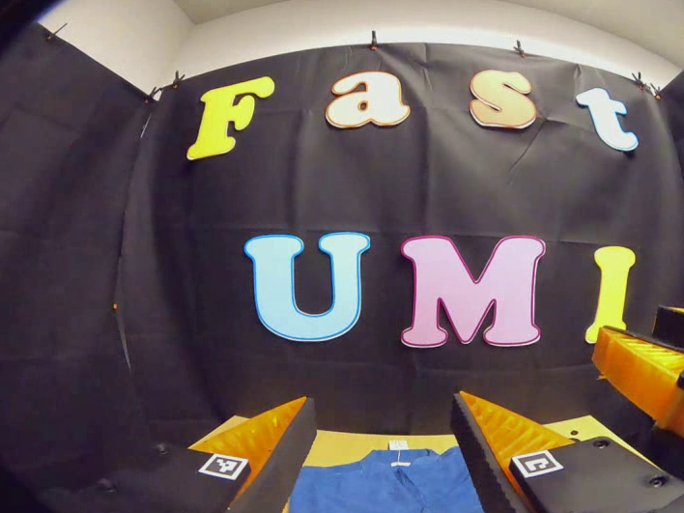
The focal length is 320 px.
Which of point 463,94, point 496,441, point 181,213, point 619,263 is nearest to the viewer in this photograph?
point 496,441

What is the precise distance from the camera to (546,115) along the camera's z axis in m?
0.65

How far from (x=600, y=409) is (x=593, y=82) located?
4.028 ft

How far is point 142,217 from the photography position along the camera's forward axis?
2.876ft

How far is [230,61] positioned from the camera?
94.1 centimetres

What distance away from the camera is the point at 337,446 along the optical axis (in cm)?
68.1

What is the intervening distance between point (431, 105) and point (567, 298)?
2.297 ft

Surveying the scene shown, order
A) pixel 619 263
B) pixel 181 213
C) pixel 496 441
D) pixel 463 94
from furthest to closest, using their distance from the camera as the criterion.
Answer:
pixel 181 213 > pixel 463 94 > pixel 619 263 > pixel 496 441

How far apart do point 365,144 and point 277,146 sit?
25.0cm

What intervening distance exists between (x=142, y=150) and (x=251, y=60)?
0.53m

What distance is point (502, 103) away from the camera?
27.56 inches

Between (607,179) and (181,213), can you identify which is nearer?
(607,179)

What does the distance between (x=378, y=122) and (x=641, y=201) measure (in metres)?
0.83

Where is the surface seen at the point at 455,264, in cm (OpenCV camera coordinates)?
(27.2, 2.0, 70.6)

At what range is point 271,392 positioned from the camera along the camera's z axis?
2.707 feet

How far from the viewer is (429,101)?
0.75 m

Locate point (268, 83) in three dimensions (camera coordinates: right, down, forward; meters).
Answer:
(-0.260, -0.639, 0.847)

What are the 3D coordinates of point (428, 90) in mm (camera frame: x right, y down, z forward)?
(234, -557, 759)

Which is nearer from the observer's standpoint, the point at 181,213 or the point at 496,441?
the point at 496,441

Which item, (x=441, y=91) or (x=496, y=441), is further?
(x=441, y=91)

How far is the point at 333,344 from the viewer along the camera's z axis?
2.578 ft

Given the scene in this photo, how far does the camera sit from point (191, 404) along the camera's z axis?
0.87 metres

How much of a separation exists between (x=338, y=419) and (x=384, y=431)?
13.9 centimetres
